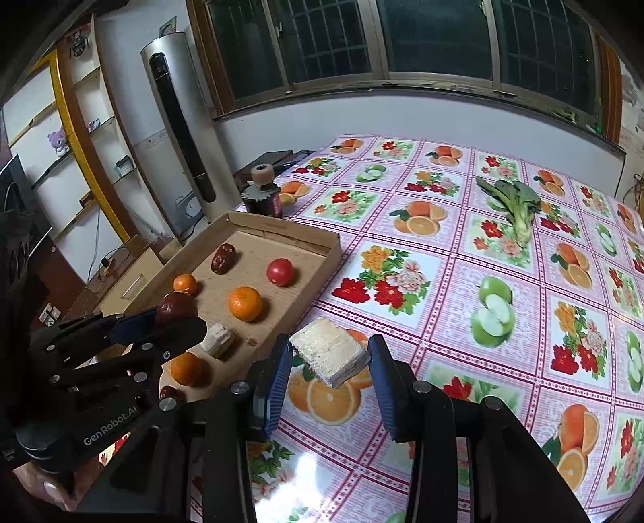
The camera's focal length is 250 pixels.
**Question:** To grasp the red tomato, what opening width is needed?
**Answer:** approx. 0.030 m

**Question:** Measure the straight-line distance from the dark date at pixel x=224, y=258 to the cardboard tray at pixel x=260, y=240.
**Answer:** approx. 0.065 m

